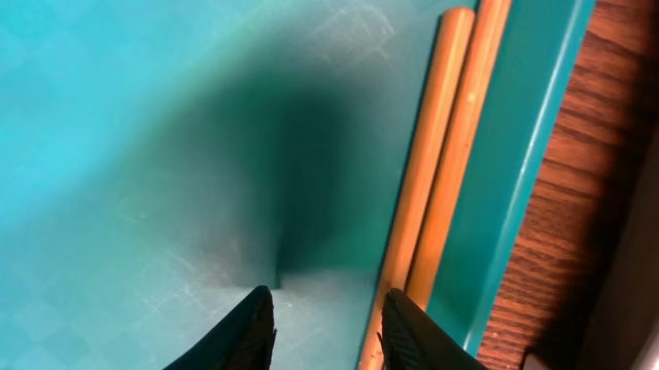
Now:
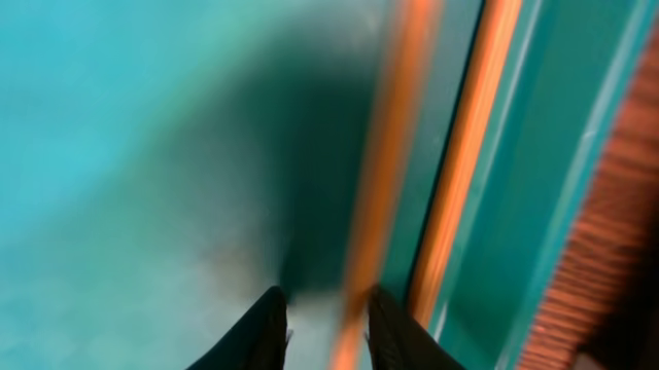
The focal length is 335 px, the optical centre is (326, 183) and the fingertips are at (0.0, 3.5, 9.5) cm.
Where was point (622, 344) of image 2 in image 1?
[564, 345]
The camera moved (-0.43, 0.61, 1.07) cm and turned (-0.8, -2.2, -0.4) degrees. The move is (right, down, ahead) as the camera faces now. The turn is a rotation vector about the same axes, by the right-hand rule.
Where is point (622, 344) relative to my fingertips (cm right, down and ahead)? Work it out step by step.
In image 1: (564, 345)
Lens distortion: small
Without the rotation = (564, 345) rotated by (0.8, 2.2, 0.4) degrees = (581, 346)
Parallax in x = 581 − 622 = -41 px
Pixels from centre = 581 − 326 = 255 px
Depth = (focal length × move right − pixels from centre × move ahead) / parallax = (335 × (-0.43) − 255 × 1.07) / (-41) = (-144.05 − 272.85) / (-41) = -416.9 / (-41) = 10.2 cm
Right of the camera = (x − centre x) × depth / focal length = (622 − 326) × 10.2 / 335 = 9.0 cm
Down from the camera = (y − centre y) × depth / focal length = (344 − 183) × 10.2 / 335 = 4.9 cm
From the fingertips = (right, down, depth) − fingertips = (9.0, 4.9, 10.2) − (0.0, 3.5, 9.5) = (9.0, 1.4, 0.7) cm
Between the fingers? no
